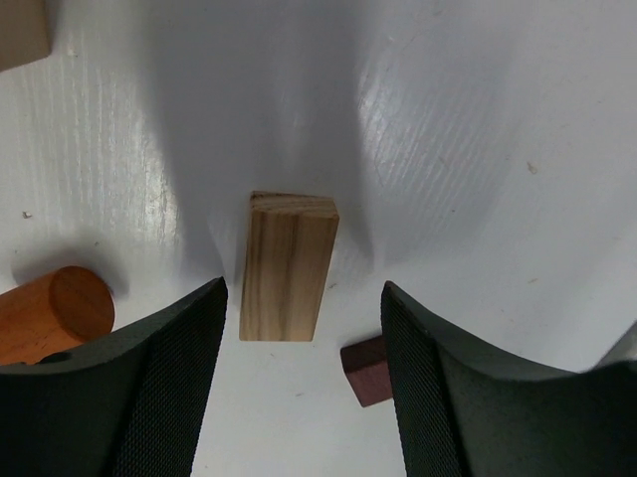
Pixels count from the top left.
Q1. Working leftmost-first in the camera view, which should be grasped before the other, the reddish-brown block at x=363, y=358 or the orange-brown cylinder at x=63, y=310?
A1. the orange-brown cylinder

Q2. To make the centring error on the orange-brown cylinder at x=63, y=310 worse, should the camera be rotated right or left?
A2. right

